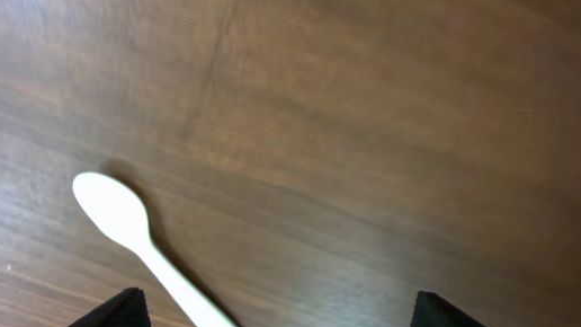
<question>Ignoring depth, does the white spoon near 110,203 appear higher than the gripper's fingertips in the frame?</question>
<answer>yes</answer>
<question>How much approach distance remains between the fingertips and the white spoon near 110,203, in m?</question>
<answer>0.121 m</answer>
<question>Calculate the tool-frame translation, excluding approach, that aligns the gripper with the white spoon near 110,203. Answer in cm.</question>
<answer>10.3 cm left / 3.7 cm down</answer>
